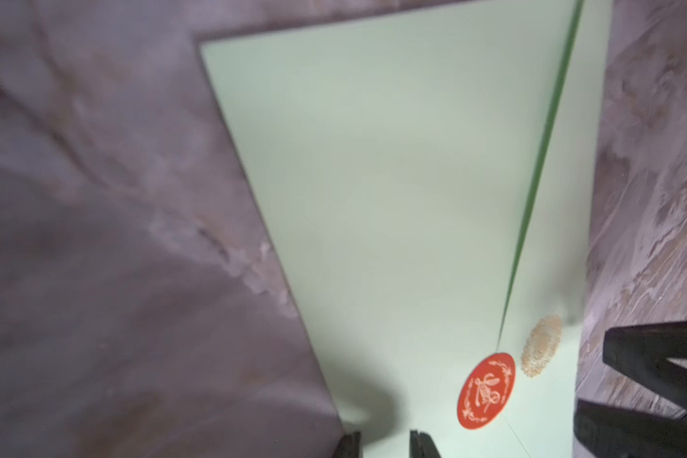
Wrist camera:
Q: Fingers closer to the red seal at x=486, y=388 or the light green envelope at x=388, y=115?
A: the red seal
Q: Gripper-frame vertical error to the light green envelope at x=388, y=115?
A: up by 8.4 cm
